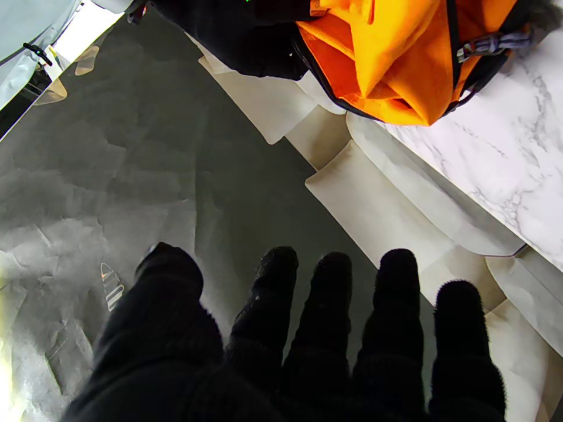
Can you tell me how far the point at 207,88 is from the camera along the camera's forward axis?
831mm

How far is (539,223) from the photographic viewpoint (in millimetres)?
298

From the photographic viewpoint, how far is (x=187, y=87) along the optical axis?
84.6cm

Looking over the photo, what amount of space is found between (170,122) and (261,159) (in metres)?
0.266

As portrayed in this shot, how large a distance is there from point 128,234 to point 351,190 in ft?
1.767

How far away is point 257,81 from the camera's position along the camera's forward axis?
2.681ft

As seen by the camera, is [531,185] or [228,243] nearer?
[531,185]

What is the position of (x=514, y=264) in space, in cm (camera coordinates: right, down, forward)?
(41.1, 9.4, 53.4)

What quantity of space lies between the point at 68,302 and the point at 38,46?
108.7 cm

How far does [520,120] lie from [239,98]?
683 millimetres

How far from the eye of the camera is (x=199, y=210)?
29.18 inches

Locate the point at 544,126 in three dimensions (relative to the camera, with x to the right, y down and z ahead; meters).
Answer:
(0.174, -0.056, 0.202)

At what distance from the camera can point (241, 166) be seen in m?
0.753

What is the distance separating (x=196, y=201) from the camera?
0.749 metres

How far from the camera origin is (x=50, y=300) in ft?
2.738

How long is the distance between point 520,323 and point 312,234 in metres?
0.408

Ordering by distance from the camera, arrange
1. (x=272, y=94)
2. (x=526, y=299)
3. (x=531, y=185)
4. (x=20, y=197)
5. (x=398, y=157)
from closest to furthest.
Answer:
1. (x=531, y=185)
2. (x=526, y=299)
3. (x=398, y=157)
4. (x=272, y=94)
5. (x=20, y=197)

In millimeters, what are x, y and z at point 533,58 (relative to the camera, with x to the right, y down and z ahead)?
(140, -85, 172)

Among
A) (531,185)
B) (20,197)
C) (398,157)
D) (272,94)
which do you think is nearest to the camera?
(531,185)

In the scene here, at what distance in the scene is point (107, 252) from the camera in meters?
0.807

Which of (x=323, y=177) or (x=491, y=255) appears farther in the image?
(x=323, y=177)

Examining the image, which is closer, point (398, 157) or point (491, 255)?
point (491, 255)

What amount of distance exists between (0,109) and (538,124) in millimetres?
1807
